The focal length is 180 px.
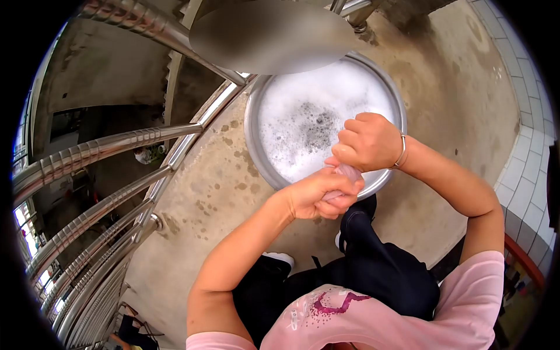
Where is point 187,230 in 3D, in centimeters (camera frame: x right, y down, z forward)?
(-38.6, 17.1, 60.2)

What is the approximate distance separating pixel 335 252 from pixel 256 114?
535 mm

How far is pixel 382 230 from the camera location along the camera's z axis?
592mm

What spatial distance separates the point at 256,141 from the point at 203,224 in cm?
39.0

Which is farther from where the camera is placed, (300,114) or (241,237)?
(300,114)

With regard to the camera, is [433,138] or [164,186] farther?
[433,138]

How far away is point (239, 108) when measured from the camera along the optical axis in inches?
17.73

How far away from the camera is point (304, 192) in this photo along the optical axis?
0.804 ft

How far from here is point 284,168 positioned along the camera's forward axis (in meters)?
0.434

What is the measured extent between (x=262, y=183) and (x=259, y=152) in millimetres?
147

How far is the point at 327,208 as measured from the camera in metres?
0.250

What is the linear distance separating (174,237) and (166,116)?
7.129 ft

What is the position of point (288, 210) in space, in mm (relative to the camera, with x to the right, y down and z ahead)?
(2, 37, 267)

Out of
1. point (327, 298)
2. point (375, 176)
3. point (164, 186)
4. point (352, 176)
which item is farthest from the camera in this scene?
point (375, 176)

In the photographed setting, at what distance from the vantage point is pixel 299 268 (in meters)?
0.657

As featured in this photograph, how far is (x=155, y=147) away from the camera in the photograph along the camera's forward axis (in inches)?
93.25

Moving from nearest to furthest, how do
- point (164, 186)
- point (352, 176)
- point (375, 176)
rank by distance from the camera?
point (352, 176) → point (164, 186) → point (375, 176)

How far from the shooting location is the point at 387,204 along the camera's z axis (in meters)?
0.556

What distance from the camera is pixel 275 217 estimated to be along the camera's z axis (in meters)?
0.263

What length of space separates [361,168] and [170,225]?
0.695 metres

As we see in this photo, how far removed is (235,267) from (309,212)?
14.1cm

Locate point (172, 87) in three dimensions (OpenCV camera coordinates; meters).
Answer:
(-1.320, -1.130, 1.531)
